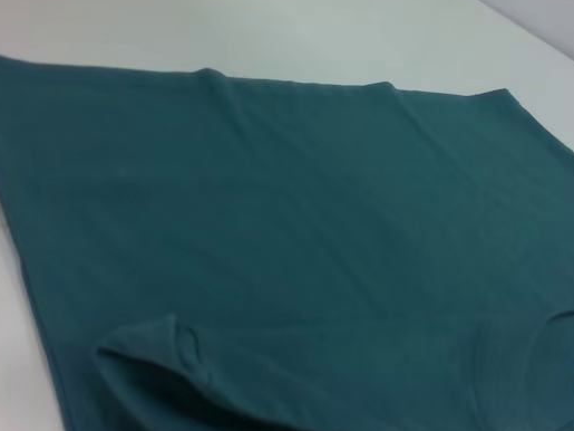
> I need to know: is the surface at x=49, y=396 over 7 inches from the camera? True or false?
true
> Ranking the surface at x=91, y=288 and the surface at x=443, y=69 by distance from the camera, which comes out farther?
the surface at x=443, y=69
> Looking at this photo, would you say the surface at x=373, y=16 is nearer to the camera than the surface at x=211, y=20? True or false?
false
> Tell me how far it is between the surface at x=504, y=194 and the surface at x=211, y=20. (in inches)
approx. 12.4 inches
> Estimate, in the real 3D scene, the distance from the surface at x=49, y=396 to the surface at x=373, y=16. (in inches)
approx. 27.4 inches
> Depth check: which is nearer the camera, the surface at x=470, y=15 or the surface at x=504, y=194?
the surface at x=504, y=194
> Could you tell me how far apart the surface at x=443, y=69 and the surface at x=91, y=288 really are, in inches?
approx. 21.9 inches
